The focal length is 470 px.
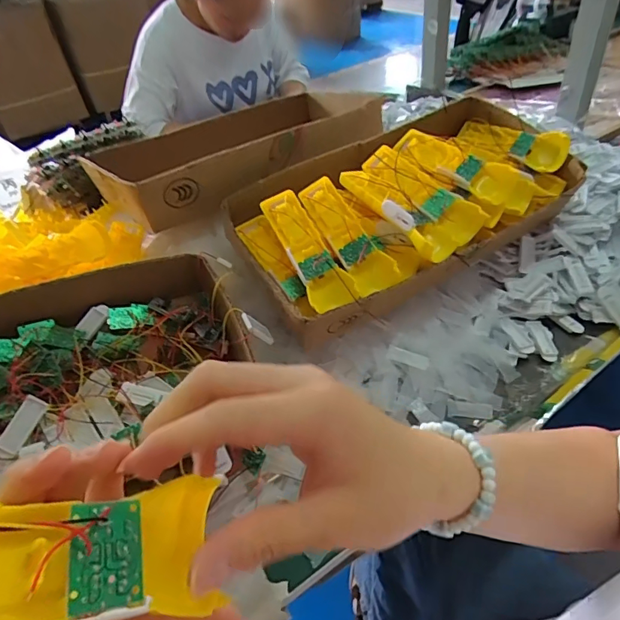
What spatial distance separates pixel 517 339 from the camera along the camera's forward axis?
1.919ft

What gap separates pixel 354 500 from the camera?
183 mm

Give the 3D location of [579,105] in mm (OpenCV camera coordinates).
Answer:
(513, -389, 886)

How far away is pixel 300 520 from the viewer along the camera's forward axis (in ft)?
0.589

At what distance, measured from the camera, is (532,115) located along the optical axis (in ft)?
3.600

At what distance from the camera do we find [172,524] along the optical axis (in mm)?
204

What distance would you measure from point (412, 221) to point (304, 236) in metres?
0.122

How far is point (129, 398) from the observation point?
0.460 meters

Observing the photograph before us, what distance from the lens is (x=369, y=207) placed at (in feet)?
1.844

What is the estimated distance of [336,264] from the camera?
1.644 ft

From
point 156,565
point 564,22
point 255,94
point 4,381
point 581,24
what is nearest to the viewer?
point 156,565

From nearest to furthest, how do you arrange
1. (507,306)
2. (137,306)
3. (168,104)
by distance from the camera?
(137,306), (507,306), (168,104)

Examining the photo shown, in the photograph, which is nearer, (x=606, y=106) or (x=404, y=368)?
(x=404, y=368)

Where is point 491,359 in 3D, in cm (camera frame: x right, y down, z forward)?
(22.2, 6.0, 56.9)

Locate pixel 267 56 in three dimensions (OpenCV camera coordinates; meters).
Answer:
(-0.114, -0.674, 1.238)

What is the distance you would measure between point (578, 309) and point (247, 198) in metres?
0.453

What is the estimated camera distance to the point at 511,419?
0.518 metres

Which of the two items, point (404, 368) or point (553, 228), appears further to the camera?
point (553, 228)

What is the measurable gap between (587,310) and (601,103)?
82.6 centimetres

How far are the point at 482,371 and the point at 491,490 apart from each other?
1.121 ft

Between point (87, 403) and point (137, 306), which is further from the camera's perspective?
point (137, 306)

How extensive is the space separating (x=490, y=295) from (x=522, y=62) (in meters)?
1.119

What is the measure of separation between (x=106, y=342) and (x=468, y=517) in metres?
0.416
